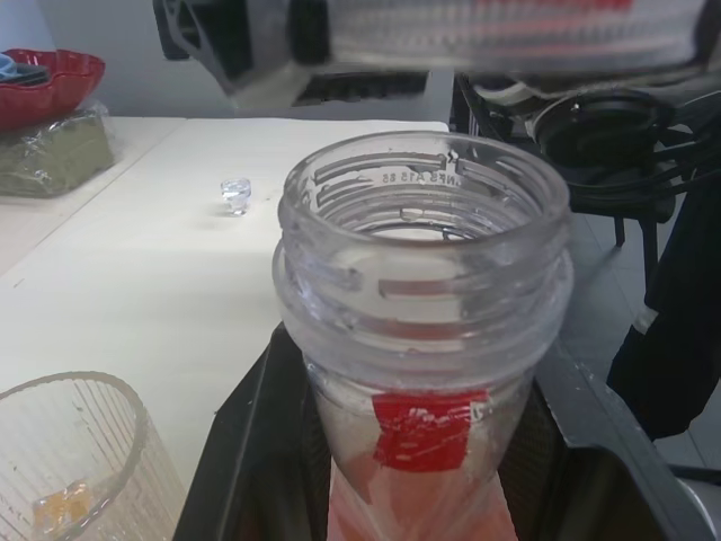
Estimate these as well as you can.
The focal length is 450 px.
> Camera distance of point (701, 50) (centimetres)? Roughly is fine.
Roughly 6cm.
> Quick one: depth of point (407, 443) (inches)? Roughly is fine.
Roughly 2in.
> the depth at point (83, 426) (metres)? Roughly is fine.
Roughly 0.16m.
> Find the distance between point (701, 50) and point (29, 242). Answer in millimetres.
Roughly 478mm.
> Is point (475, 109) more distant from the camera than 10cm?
Yes.
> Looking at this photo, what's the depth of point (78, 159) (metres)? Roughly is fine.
Roughly 0.48m.
